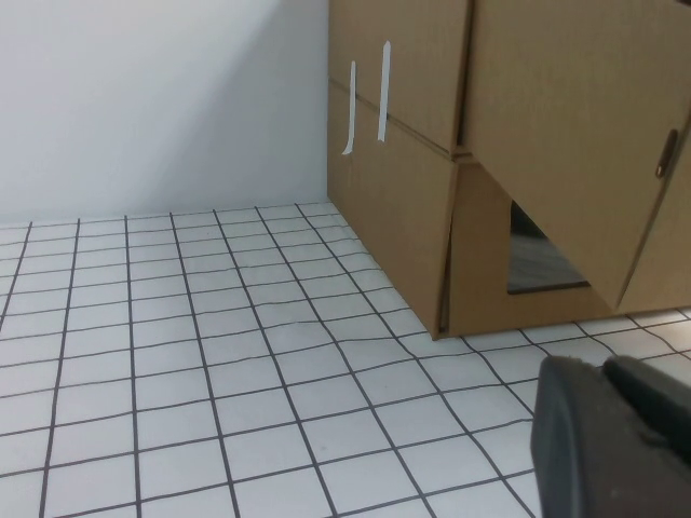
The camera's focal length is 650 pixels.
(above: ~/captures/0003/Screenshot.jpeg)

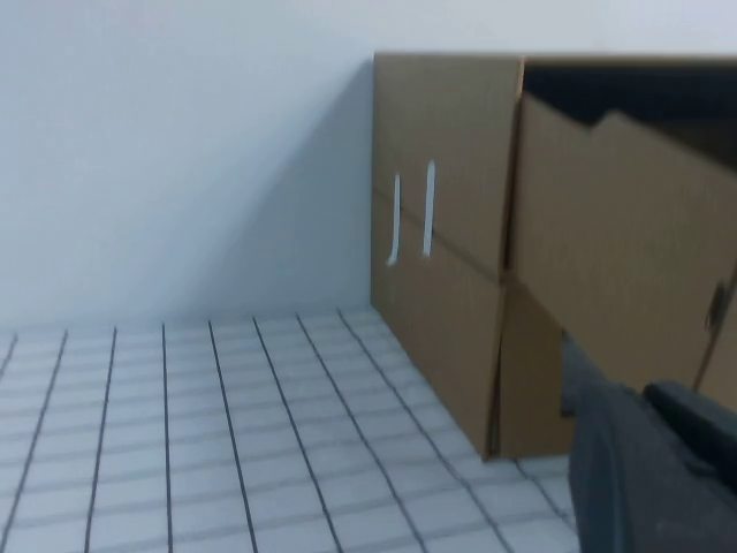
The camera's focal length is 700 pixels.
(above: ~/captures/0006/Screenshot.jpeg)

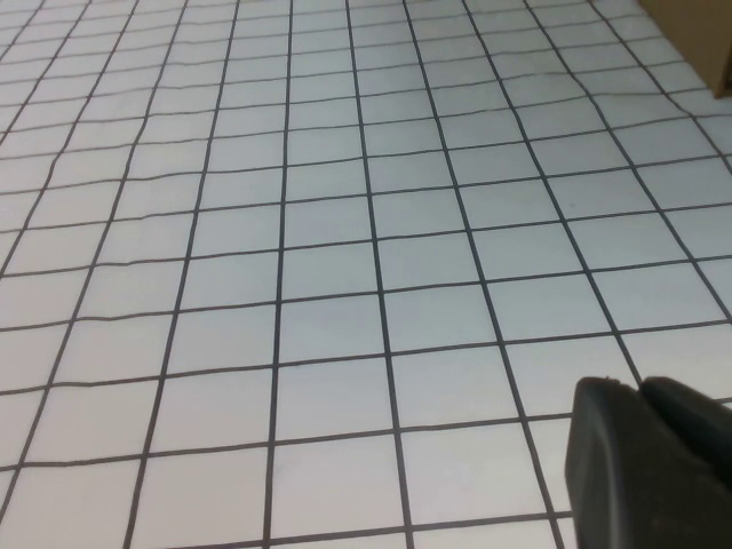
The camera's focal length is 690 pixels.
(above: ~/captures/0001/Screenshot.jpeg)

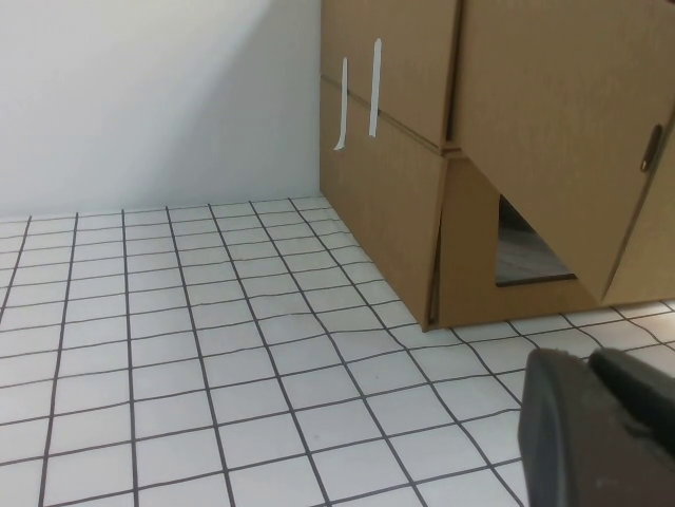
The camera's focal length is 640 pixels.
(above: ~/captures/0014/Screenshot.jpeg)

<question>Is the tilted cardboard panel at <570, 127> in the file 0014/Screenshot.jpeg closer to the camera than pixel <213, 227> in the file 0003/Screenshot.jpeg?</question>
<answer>Yes.</answer>
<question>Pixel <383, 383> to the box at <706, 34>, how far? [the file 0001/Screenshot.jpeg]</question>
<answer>11.9 in.</answer>
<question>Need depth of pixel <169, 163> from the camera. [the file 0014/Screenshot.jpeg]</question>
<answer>27.3 in.</answer>
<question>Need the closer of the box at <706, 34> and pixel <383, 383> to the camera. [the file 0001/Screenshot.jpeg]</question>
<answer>Pixel <383, 383>.</answer>
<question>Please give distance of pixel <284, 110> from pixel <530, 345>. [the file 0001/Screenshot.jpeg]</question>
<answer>9.8 in.</answer>
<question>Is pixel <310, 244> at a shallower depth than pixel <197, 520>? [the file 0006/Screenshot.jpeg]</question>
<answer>No.</answer>
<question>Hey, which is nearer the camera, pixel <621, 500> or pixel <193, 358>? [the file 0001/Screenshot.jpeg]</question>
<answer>Pixel <621, 500>.</answer>
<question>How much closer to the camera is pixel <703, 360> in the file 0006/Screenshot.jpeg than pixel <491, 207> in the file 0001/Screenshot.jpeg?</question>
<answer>3.3 in.</answer>
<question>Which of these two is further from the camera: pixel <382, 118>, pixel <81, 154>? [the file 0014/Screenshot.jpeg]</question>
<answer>Pixel <81, 154>.</answer>
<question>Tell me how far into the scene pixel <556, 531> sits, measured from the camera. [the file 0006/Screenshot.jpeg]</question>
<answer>16.2 in.</answer>
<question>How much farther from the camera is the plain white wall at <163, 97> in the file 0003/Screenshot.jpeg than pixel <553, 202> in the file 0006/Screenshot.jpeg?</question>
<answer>11.4 in.</answer>
